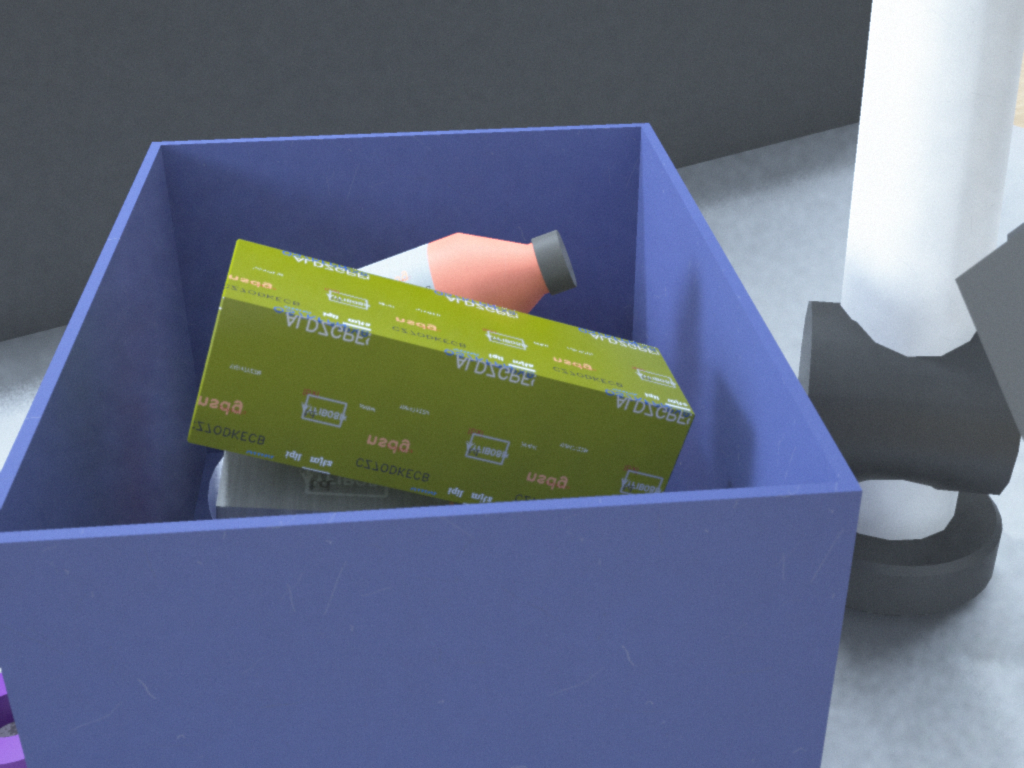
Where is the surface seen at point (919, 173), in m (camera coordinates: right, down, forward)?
(0.207, -0.107, 0.654)

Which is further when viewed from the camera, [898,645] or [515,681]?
[898,645]

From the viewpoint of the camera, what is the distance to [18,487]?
1.502 feet

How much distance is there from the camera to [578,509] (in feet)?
1.43

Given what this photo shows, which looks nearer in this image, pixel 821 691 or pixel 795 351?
pixel 821 691

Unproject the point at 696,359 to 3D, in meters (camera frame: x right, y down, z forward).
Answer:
(0.095, -0.013, 0.664)

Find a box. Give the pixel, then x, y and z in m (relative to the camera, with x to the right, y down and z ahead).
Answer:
(429, 389), at (-0.034, 0.002, 0.527)

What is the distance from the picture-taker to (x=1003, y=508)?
81.0 centimetres

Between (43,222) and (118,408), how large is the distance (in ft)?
1.45

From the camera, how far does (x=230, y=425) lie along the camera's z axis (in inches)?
20.60

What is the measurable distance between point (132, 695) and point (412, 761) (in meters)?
0.11

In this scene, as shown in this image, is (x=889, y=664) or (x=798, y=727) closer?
(x=798, y=727)

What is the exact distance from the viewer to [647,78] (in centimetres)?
127.3

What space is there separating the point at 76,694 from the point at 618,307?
476 millimetres

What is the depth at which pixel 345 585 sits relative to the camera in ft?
1.45

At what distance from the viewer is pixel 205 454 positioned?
86.2 cm

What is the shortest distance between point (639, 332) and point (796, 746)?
371 mm

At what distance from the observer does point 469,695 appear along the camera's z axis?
18.58 inches
